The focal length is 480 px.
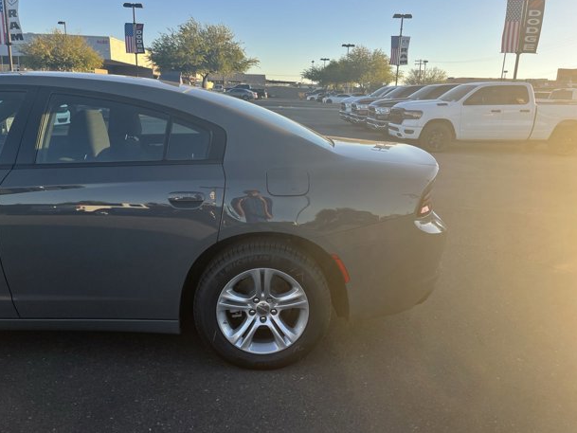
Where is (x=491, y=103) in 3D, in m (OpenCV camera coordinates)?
(5.51, -3.07, 13.18)

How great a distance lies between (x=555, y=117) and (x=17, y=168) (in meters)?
14.0

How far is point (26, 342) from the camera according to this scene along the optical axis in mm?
3176

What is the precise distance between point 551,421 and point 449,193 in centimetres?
572

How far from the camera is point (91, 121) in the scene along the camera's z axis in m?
2.91

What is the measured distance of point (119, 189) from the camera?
105 inches

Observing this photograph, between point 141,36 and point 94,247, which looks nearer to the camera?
point 94,247

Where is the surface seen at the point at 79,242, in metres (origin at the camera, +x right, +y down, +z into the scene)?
(-1.17, 0.14, 2.69)

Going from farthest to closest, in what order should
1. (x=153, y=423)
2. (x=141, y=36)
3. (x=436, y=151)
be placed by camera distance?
(x=141, y=36), (x=436, y=151), (x=153, y=423)

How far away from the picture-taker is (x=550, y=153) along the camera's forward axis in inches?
546

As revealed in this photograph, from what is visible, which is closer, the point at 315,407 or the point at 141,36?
the point at 315,407

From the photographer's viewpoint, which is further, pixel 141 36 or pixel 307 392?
pixel 141 36

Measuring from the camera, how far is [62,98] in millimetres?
2866

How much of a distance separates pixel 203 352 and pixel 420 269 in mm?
1465

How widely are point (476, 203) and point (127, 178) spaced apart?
590cm

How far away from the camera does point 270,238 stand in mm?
2787

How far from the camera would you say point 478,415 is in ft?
8.45

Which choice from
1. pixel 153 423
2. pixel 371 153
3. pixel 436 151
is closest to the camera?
pixel 153 423

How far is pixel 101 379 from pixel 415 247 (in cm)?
199

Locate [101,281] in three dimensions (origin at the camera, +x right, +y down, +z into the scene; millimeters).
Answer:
(-1075, 376, 2778)

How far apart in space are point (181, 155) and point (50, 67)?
4687cm

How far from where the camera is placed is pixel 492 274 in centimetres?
453

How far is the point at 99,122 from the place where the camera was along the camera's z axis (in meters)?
2.92
